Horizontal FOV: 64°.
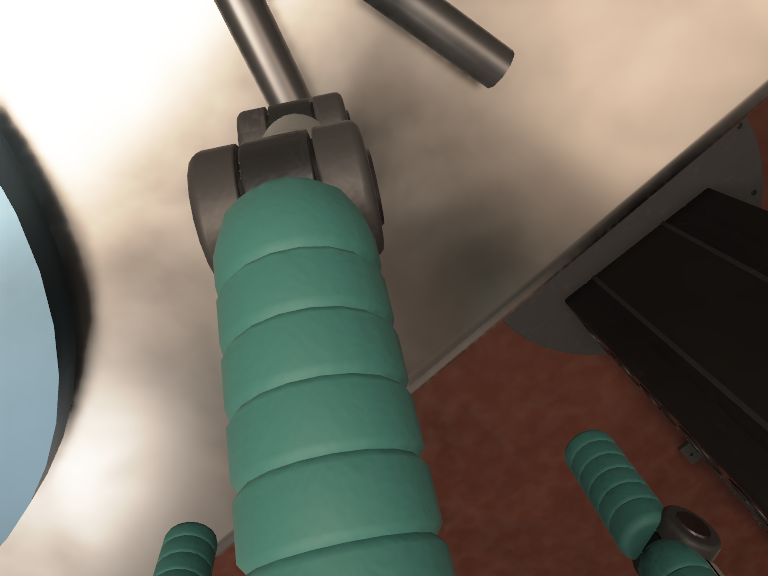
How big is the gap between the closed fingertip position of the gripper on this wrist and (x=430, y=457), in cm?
118.6

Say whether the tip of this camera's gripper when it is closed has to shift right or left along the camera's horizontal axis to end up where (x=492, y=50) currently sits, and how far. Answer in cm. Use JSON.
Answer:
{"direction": "right", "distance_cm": 3.4}

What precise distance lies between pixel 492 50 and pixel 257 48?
0.205 ft

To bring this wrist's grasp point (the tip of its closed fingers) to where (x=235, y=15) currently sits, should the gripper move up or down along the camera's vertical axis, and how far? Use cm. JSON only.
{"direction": "up", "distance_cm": 9.9}

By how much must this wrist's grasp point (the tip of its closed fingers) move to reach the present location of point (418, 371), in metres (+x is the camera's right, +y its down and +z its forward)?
(0.017, -0.001, 0.041)

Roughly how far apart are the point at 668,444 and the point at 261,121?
1.482 meters

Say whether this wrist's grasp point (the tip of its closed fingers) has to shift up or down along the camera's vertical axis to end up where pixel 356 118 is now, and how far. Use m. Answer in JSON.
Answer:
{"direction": "up", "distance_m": 0.080}

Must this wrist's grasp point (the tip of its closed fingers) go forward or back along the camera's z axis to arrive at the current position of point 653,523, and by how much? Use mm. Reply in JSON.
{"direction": "back", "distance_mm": 21}

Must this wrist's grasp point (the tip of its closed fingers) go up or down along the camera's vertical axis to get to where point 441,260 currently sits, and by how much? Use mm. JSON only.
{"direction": "up", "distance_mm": 40}

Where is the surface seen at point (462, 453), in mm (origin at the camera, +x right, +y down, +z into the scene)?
(169, 357, 1313)

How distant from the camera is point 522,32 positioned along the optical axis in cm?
17.5

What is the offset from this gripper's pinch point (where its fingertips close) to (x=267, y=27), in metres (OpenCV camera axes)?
(-0.025, -0.098, -0.017)

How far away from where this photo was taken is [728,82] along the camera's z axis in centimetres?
18.7

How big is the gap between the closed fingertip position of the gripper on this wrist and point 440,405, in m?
1.112

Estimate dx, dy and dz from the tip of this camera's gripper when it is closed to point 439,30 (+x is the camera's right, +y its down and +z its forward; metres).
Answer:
(0.019, -0.099, -0.013)

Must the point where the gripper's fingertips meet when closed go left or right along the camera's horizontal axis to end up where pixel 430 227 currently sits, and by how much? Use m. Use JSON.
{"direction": "right", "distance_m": 0.019}

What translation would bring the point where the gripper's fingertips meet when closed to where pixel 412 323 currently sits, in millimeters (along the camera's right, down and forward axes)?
(14, -19, 34)

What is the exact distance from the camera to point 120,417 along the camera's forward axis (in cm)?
20.8

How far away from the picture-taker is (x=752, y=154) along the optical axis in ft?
2.799
